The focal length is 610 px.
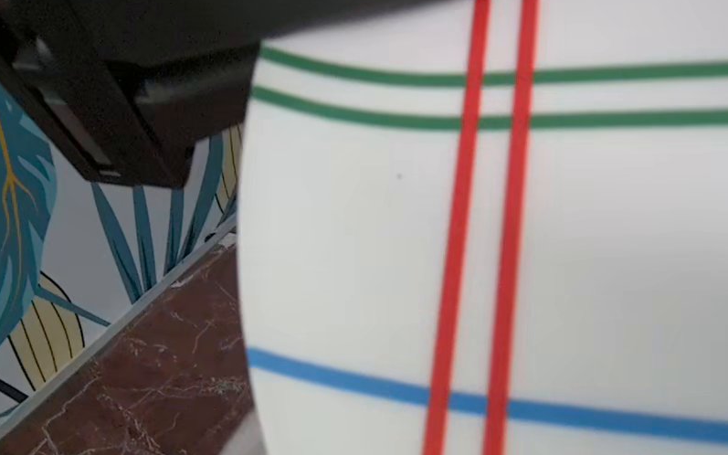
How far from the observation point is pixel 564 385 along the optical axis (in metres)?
0.08

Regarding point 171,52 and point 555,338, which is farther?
point 171,52

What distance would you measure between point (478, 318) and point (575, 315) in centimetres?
1.3

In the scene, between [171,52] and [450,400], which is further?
[171,52]

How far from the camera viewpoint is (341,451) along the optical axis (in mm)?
81

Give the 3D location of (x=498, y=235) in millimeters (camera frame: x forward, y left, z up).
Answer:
(95, -20, -2)

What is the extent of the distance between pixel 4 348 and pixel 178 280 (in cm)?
16.0

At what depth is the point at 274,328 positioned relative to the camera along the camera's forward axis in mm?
93

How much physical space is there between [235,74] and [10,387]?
51.9 centimetres

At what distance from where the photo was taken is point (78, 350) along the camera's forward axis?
56.5cm

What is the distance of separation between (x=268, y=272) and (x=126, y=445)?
0.38 meters

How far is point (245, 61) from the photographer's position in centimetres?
11.8

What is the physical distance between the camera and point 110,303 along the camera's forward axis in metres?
0.58

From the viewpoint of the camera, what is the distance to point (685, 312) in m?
0.08

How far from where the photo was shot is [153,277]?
0.62 meters

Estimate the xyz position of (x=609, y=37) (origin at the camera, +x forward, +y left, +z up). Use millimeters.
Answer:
(108, -39, 27)

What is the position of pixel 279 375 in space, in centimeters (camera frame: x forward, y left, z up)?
(8.8, 1.3, -2.0)

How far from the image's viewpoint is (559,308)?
0.09m

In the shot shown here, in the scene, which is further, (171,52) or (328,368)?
(171,52)

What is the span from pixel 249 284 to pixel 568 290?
0.05 meters

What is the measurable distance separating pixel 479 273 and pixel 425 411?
0.069 ft
